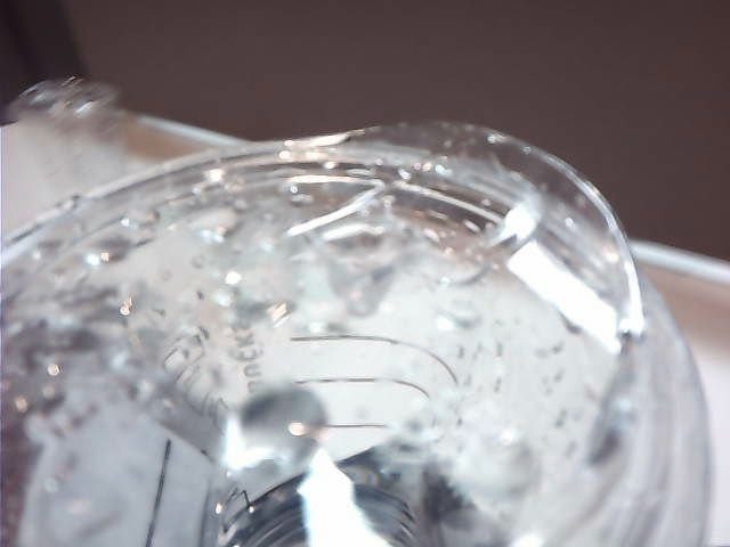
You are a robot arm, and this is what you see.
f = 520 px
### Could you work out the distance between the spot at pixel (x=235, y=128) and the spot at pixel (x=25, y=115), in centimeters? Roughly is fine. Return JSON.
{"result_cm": 31}

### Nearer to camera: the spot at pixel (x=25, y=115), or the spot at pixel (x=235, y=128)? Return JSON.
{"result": "spot at pixel (x=25, y=115)"}

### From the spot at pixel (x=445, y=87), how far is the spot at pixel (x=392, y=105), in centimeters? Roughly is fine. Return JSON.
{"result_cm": 7}

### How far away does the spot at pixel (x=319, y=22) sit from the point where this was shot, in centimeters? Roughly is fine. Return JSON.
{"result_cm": 56}

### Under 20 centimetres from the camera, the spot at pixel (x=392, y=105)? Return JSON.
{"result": false}

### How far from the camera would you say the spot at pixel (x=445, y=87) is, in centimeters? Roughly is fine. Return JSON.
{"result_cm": 51}

